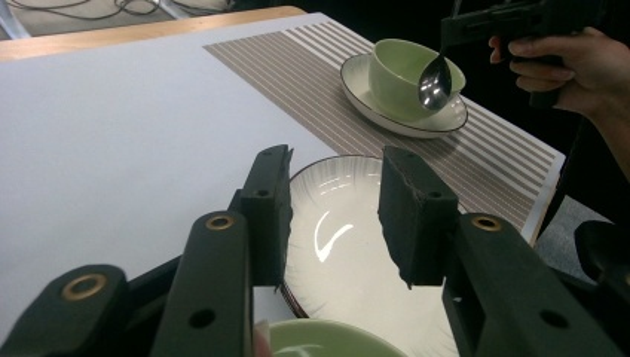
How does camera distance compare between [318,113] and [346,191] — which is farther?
[318,113]

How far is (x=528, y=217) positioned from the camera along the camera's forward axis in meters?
0.362

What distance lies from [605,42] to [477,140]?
7.00 inches

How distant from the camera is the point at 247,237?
7.1 cm

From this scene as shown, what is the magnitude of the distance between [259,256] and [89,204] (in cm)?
22.7

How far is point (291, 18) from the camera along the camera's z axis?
1.927ft

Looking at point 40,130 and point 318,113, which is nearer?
point 40,130

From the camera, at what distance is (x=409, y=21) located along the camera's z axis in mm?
1261

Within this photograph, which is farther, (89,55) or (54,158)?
(89,55)

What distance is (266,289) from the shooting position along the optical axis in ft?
0.768

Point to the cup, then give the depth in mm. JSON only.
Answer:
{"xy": [401, 63], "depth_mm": 444}

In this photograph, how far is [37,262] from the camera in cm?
20.9

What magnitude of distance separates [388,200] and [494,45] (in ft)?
1.002

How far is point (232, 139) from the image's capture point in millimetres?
333

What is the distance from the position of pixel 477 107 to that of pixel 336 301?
1.397 ft

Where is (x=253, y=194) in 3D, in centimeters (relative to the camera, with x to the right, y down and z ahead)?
(-1.5, 0.4, 8.1)

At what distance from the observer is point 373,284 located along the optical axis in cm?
24.6

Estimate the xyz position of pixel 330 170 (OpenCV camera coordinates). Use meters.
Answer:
(0.014, -0.007, 0.288)
